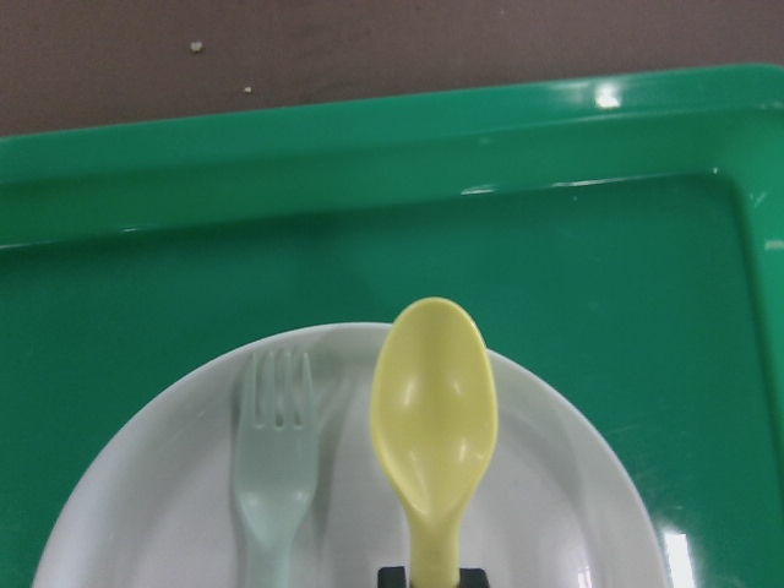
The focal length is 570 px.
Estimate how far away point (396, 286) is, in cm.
19.2
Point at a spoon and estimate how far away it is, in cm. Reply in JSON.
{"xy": [434, 410], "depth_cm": 15.4}
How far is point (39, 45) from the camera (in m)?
0.194
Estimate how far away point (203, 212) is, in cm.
18.3
